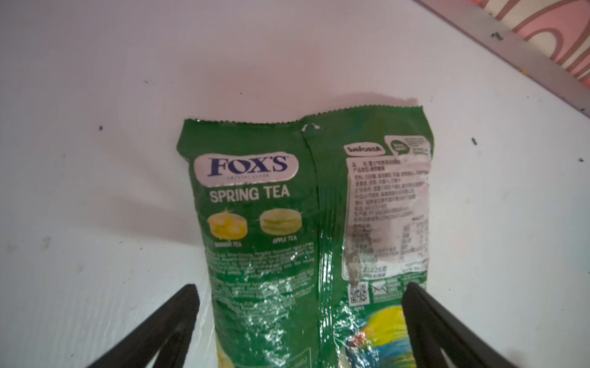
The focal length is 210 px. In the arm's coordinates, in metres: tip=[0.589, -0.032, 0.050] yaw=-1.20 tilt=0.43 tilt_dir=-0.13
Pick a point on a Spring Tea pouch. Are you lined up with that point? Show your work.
Spring Tea pouch: at (310, 190)
Spot straight below the gripper: (294, 297)
Gap right in the image ≈ 0.006 m
Gap up in the image ≈ 0.047 m
Image right, in the arm's axes = (cos(yaw), sin(yaw)) = (cos(-1.20), sin(-1.20)) = (0.362, -0.932)
Image up, in the arm's axes = (-sin(yaw), cos(yaw)) = (0.932, 0.362)
Move = gap right * image right + gap up * image up = 0.006 * (0.362, -0.932) + 0.047 * (0.932, 0.362) = (0.046, 0.011) m
Goal = tip + move = (0.589, -0.032) + (0.046, 0.011) = (0.635, -0.021) m
Length of the move = sqrt(0.046^2 + 0.011^2) = 0.047 m
Lined up (within 0.02 m)? 0.047 >= 0.02, so no
